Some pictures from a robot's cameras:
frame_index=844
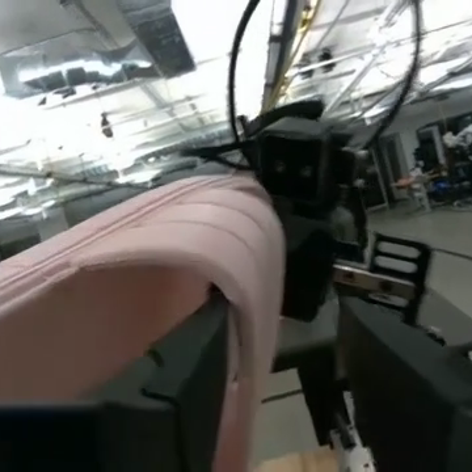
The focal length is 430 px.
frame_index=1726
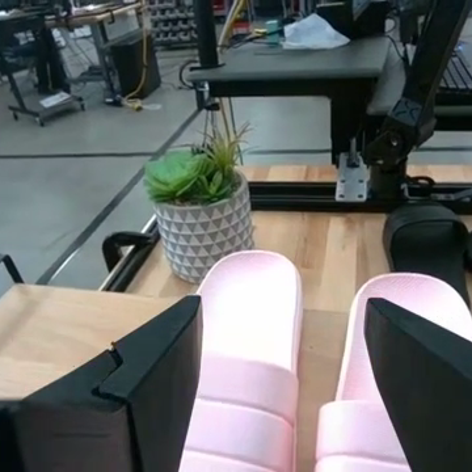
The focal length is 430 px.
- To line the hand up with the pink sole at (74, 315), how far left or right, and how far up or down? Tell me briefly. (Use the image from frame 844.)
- About 67 mm left and 15 mm down.
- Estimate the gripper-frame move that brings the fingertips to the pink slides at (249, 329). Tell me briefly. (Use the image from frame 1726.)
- 8 mm left, 95 mm down and 145 mm forward to get there.
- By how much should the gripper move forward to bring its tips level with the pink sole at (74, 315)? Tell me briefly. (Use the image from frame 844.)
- The pink sole at (74, 315) is 25 mm ahead.
